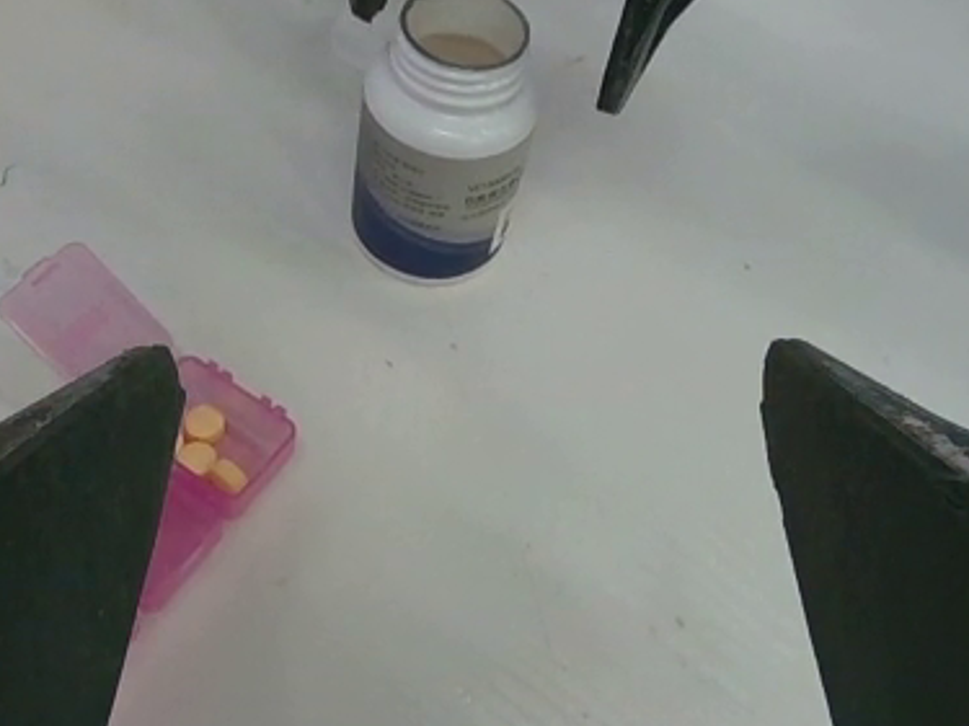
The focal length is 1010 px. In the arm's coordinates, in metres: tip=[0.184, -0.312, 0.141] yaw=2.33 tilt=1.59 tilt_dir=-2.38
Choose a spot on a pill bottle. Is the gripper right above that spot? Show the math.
Pill bottle: pixel (448, 122)
Where the gripper would land: (395, 655)
Offset right in the picture ≈ 0.002 m
Offset up in the picture ≈ 0.113 m
Picture right, in the arm's axes = (cos(yaw), sin(yaw)) = (cos(2.33), sin(2.33)) = (-0.688, 0.725)
Picture up, in the arm's axes = (-sin(yaw), cos(yaw)) = (-0.725, -0.688)
Move = offset right × picture right + offset up × picture up = 0.002 × (-0.688, 0.725) + 0.113 × (-0.725, -0.688) = (-0.083, -0.076) m
New position = tip + move = (0.184, -0.312) + (-0.083, -0.076) = (0.101, -0.388) m
Length of the move = √((-0.083)² + (-0.076)²) = 0.113 m
Lined up (within 0.02 m)? 0.113 ≥ 0.02, so no
